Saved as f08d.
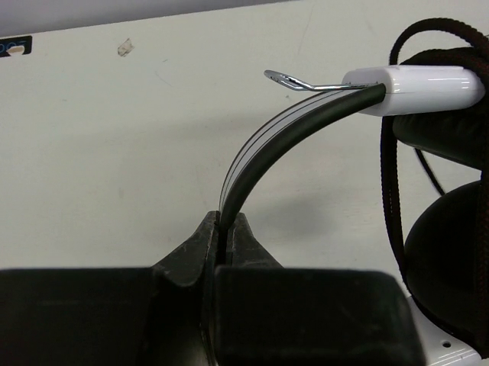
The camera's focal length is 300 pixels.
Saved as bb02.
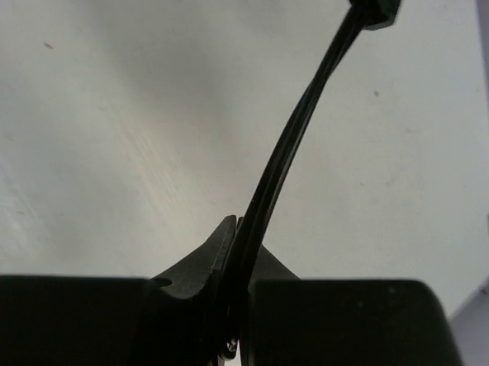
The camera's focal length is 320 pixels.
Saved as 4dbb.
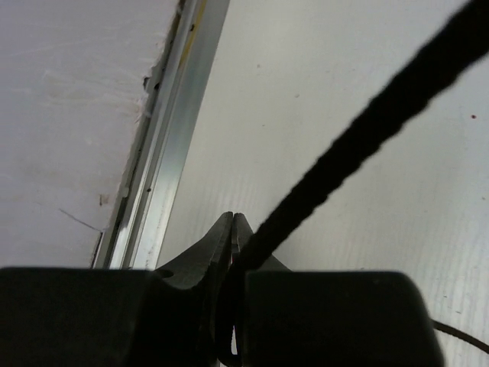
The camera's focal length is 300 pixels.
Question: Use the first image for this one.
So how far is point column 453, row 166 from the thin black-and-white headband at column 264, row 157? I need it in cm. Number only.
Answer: 39.6

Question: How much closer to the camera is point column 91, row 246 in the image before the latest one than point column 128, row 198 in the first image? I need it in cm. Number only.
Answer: 15.5

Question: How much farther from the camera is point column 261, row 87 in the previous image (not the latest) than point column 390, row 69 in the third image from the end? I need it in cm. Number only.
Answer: 20.0

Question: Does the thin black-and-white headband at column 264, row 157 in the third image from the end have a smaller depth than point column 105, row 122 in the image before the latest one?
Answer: yes

